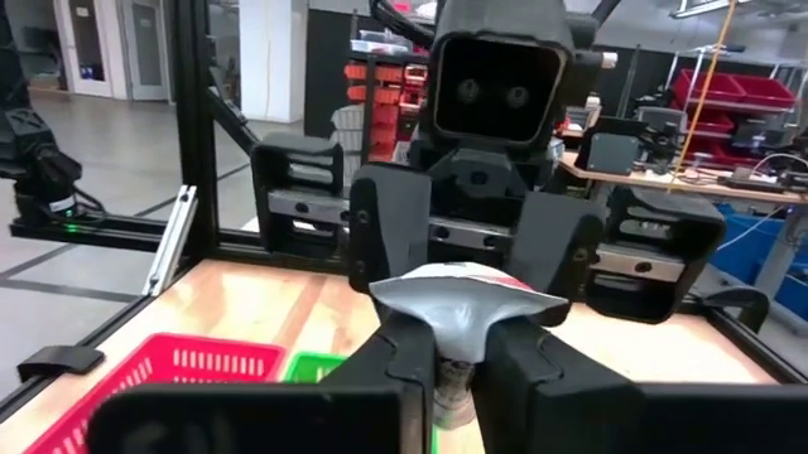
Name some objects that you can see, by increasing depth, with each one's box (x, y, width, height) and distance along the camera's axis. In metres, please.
black plastic part: [504, 192, 99, 135], 0.142 m
black plastic part: [587, 187, 139, 136], 0.149 m
black plastic part: [250, 132, 93, 127], 0.163 m
green plastic basket: [284, 352, 154, 102], 0.329 m
red plastic basket: [25, 334, 260, 120], 0.333 m
black plastic part: [16, 346, 89, 36], 0.356 m
orange storage bin: [347, 86, 53, 19], 2.400 m
blue plastic bin: [711, 204, 97, 81], 2.757 m
red storage bin: [673, 69, 73, 36], 3.758 m
red storage bin: [672, 102, 63, 32], 3.827 m
red storage bin: [732, 74, 63, 34], 3.845 m

